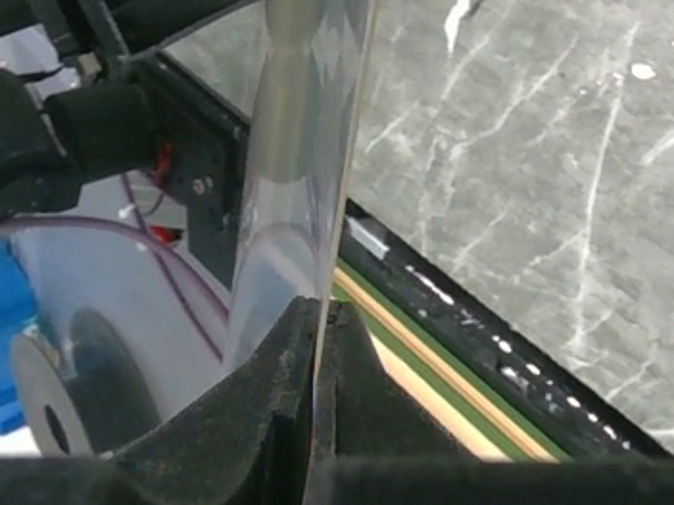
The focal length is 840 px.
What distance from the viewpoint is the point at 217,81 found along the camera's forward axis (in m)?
0.502

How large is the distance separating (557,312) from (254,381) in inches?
10.47

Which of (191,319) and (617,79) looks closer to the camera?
(617,79)

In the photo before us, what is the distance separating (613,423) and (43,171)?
0.342 meters

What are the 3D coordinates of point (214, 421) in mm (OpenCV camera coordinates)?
(-13, 18, 90)

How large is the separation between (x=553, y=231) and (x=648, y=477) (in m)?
0.310

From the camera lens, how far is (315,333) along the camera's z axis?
12.2 cm

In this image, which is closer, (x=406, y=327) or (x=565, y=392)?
(x=565, y=392)

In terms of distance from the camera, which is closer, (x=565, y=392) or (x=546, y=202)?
(x=546, y=202)

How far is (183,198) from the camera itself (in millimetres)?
572

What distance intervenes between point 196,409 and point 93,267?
0.727m

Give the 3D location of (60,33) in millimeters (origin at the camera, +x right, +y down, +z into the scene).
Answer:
(-117, -93, 349)

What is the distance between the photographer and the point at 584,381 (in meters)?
0.347

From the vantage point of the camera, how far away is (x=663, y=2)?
26.4 cm

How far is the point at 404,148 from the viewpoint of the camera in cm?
38.8

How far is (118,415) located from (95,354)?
0.067m

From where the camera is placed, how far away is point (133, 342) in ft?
2.529

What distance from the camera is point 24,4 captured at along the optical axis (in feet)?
1.142

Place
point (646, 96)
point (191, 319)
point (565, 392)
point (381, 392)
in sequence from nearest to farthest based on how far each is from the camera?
point (381, 392) → point (646, 96) → point (565, 392) → point (191, 319)

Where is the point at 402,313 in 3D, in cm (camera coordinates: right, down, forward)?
(3.3, 3.1, 42.7)

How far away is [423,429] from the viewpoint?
87 mm

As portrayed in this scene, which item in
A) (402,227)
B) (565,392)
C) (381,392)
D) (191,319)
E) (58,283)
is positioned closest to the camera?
(381,392)

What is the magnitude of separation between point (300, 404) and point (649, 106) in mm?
227
